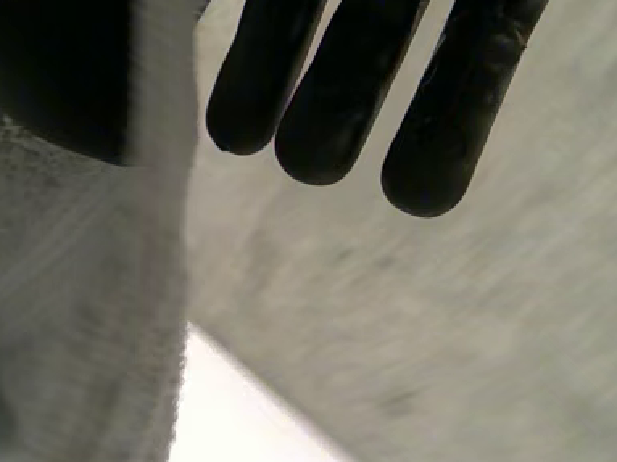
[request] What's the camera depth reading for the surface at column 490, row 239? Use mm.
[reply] approx. 559 millimetres
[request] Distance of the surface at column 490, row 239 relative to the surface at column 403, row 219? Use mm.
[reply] approx. 74 millimetres
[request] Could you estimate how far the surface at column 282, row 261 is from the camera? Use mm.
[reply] approx. 620 millimetres
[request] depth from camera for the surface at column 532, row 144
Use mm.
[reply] approx. 549 millimetres
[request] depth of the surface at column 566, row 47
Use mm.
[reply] approx. 541 millimetres
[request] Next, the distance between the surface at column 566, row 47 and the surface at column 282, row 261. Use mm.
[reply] approx. 307 millimetres
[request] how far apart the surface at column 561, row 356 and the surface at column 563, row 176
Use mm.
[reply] approx. 144 millimetres
